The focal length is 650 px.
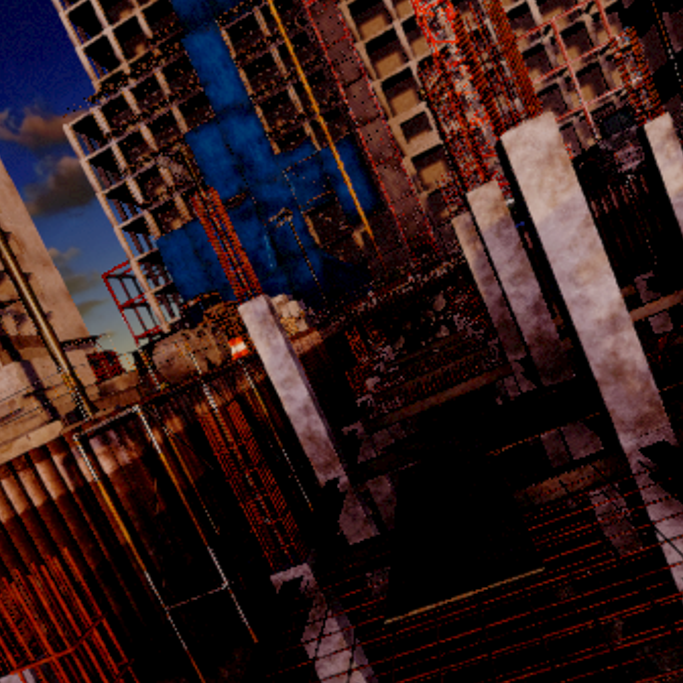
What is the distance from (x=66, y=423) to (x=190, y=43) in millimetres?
64498

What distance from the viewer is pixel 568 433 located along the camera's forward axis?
13.2 m

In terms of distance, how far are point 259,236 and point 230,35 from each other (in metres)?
21.5

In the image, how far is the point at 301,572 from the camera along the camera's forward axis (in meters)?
8.82

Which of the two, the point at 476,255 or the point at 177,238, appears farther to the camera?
the point at 177,238

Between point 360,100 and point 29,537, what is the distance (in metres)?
61.6

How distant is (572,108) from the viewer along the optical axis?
69696 millimetres

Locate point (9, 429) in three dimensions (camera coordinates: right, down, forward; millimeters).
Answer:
(-9461, 2579, 17717)

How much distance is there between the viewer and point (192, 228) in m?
72.5

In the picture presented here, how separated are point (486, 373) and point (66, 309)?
54780 millimetres

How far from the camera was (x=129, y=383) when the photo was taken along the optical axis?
23.4 m

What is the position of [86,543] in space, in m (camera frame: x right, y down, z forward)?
(-5.95, 4.74, 14.21)

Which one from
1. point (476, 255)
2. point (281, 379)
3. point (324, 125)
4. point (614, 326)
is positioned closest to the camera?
point (614, 326)

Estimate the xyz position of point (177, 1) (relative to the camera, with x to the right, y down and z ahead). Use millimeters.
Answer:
(-17820, -35344, 74927)

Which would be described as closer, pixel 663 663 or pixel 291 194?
pixel 663 663

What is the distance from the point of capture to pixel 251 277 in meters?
13.7

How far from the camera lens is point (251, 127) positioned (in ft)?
233

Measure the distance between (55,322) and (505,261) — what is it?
57.3 m

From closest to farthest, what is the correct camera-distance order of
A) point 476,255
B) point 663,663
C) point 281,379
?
1. point 663,663
2. point 281,379
3. point 476,255

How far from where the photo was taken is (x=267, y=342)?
13723mm

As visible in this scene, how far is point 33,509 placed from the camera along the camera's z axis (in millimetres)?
14367

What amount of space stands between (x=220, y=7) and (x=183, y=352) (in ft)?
208
